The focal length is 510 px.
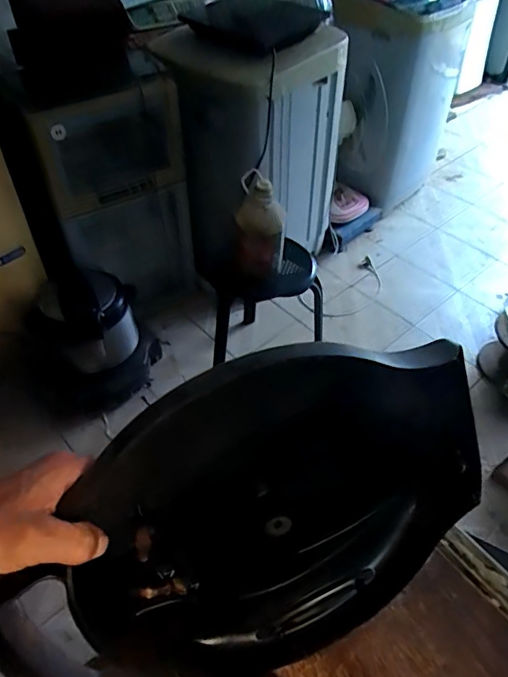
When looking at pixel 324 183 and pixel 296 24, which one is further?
pixel 324 183

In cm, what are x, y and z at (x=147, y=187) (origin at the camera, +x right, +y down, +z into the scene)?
(-28.7, -40.8, 138.1)

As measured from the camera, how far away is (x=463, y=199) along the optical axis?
2.17 metres

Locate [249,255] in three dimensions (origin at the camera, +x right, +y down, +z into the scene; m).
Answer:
(-0.011, -0.205, 1.253)

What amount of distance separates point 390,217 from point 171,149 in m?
1.06

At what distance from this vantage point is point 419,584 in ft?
1.69

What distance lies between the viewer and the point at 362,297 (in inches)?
72.74

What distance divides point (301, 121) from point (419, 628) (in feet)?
4.17

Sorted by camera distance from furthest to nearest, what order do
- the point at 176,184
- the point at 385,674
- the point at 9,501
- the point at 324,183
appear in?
the point at 324,183 > the point at 176,184 > the point at 385,674 > the point at 9,501

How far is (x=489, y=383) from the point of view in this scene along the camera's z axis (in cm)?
162.2

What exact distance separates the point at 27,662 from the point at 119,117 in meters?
1.15

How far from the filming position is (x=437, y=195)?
7.206 feet

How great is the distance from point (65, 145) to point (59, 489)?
1086mm

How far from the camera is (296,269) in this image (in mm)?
1338

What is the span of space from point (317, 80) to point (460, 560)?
121.1 centimetres

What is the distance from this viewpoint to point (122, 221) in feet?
5.34

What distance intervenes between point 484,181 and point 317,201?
96.3 centimetres

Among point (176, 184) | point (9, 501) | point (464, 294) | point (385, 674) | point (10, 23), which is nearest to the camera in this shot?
point (9, 501)

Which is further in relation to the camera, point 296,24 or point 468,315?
point 468,315

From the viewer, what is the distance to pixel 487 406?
1604 mm

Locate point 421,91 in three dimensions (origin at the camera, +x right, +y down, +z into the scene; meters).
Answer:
(0.589, -0.870, 1.796)

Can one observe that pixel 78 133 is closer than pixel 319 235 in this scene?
Yes

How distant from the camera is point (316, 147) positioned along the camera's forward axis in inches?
59.99
